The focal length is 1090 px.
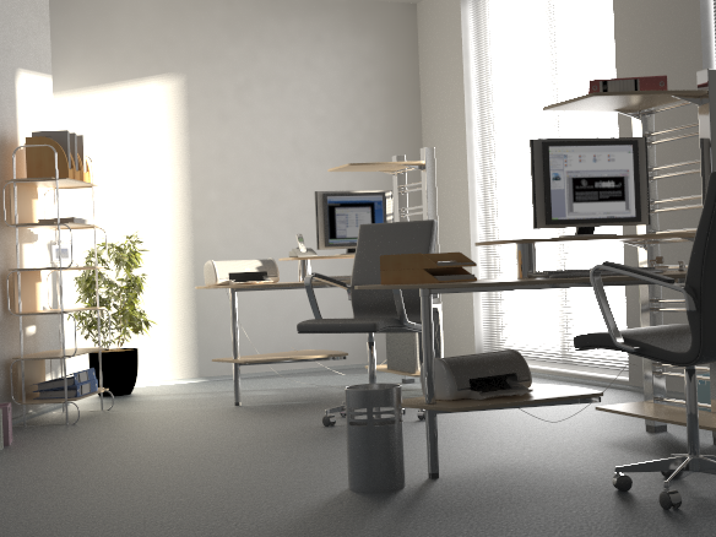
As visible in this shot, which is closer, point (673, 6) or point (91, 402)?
point (673, 6)

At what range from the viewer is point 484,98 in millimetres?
8180

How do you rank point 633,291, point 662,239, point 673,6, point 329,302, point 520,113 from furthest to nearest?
1. point 329,302
2. point 520,113
3. point 633,291
4. point 673,6
5. point 662,239

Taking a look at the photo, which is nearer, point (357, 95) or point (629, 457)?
point (629, 457)

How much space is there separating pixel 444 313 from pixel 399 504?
5177 mm

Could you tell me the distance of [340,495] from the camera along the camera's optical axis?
386cm

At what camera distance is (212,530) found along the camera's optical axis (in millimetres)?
3453

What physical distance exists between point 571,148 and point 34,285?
3571 millimetres

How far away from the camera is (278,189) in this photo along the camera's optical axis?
860cm

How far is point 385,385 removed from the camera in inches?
160

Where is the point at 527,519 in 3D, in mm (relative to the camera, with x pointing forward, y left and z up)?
(3346, -527, -778)

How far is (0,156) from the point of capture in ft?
20.9

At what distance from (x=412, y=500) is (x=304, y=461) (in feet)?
3.20

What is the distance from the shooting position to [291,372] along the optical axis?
338 inches

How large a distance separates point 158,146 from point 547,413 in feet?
13.1

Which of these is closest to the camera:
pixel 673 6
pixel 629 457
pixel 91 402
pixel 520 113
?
pixel 629 457

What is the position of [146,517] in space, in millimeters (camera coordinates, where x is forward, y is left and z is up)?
(3687, 700, -830)

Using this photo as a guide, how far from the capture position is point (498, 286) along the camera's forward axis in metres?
3.80

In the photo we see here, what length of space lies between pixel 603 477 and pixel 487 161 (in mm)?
4668

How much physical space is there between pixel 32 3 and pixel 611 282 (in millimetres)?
4491

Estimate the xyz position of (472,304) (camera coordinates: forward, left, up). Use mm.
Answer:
(8324, -882, -279)

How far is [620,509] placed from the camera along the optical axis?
3.40m

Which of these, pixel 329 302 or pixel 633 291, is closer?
pixel 633 291
